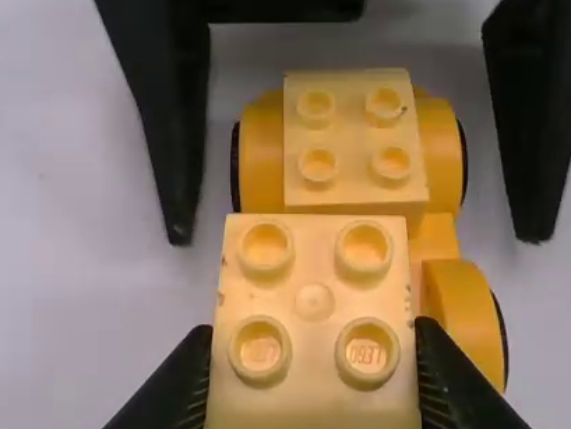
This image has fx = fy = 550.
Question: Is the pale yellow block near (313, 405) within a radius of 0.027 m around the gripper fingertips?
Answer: yes

